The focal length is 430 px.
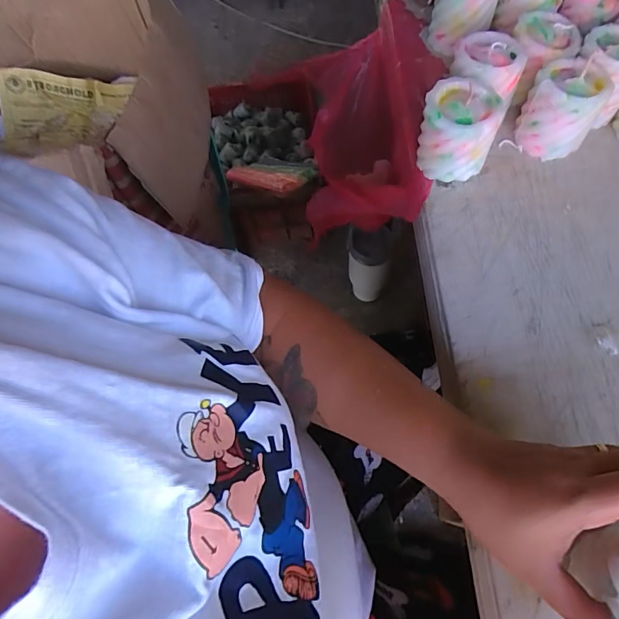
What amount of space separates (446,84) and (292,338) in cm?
26.9

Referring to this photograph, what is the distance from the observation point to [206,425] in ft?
0.72

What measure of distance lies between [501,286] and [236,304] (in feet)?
0.75

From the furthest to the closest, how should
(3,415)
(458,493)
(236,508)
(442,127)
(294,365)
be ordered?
1. (442,127)
2. (294,365)
3. (458,493)
4. (236,508)
5. (3,415)

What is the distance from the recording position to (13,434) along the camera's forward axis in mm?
174

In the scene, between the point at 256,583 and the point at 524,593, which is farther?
the point at 524,593

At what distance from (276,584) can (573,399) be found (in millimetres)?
251

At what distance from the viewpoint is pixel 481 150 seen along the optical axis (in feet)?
1.25

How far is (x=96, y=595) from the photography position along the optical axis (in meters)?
0.17

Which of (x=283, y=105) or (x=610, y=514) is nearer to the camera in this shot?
(x=610, y=514)

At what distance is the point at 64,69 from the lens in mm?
648

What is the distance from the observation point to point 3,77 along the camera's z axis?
1.999 feet

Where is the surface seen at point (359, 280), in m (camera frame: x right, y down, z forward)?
(0.123, -0.070, 1.018)

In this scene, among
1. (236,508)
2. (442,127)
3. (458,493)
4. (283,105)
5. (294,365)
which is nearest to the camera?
(236,508)

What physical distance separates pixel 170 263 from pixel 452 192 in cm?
28.5

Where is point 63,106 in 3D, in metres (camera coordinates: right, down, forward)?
(-0.348, -0.293, 0.642)

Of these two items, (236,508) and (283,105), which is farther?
(283,105)

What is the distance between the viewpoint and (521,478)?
244mm

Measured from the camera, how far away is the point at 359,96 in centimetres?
65.1

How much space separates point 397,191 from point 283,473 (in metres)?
0.32

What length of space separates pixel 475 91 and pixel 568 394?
0.27 metres

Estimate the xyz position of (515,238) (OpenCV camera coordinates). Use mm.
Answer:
(192, -66, 381)

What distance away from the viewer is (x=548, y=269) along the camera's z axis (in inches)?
14.51
